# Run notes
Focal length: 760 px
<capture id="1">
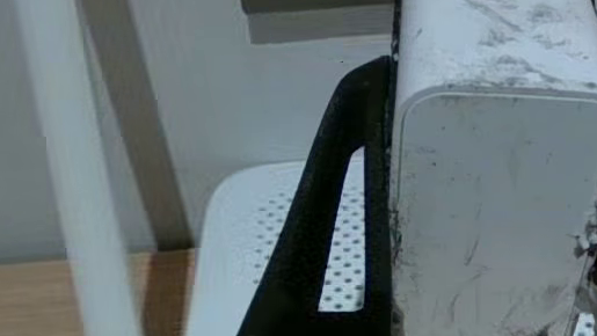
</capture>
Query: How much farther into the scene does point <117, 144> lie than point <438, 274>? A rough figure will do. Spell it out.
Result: eighteen centimetres
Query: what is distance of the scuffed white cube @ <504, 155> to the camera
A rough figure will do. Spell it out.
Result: nine centimetres
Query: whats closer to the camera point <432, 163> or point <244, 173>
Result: point <432, 163>
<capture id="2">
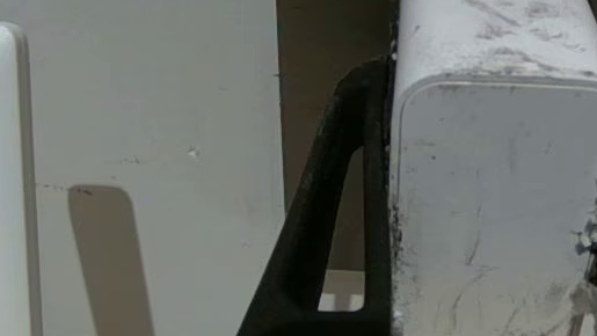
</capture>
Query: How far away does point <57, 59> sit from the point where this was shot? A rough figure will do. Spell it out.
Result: sixteen centimetres
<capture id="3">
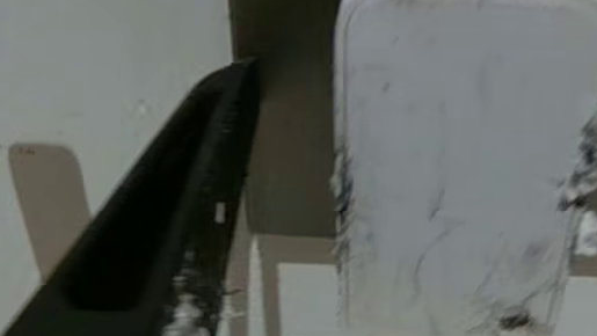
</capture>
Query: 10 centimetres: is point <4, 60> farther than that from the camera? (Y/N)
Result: Y
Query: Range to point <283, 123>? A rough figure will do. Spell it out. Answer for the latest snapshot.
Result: thirteen centimetres
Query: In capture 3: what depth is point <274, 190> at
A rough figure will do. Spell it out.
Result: fourteen centimetres
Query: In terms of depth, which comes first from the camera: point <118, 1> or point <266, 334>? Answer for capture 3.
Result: point <118, 1>
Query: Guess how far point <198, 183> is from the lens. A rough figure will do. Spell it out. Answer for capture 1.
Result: twenty-nine centimetres
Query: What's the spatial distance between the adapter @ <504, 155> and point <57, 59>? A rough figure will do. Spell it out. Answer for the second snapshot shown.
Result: ten centimetres
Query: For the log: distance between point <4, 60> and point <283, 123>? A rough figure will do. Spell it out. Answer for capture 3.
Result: six centimetres
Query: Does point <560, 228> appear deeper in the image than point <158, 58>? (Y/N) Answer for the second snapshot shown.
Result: N
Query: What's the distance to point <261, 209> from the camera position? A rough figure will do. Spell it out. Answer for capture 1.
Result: twenty-eight centimetres
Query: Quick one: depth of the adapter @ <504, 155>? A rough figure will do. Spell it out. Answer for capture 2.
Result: nine centimetres
